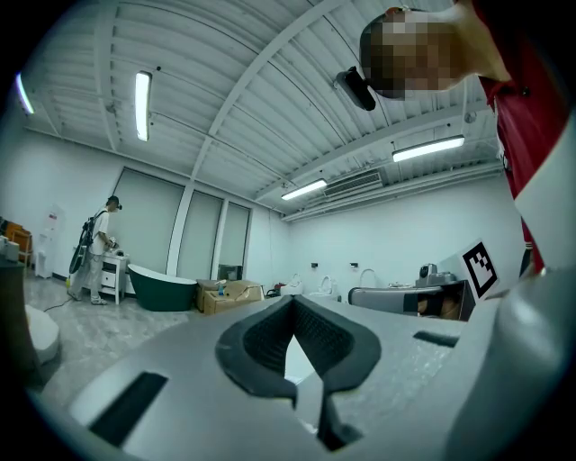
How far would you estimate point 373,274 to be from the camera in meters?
2.756

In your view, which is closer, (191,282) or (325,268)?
(191,282)

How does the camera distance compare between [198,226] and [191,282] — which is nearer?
[191,282]

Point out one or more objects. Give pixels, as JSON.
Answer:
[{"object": "person", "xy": [97, 253]}, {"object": "dark green bathtub", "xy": [163, 289]}]

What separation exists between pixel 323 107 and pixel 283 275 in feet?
14.521

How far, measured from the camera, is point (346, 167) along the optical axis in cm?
258.5

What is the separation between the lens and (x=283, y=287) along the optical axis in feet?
11.719

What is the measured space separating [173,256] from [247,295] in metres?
1.943

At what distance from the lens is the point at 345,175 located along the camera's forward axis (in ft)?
8.885

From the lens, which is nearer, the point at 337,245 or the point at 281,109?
the point at 281,109

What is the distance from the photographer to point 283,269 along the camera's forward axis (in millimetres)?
4490

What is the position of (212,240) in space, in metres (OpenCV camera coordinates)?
(-1.954, 0.298, 3.219)

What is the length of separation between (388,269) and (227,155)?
419.6cm

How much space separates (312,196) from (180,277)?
389.1cm

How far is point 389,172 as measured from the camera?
2551 millimetres

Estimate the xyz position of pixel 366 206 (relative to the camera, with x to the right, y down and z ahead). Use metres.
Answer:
(2.015, -0.589, 3.243)

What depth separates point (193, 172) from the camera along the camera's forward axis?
8.325ft

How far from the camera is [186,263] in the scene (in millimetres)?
2676
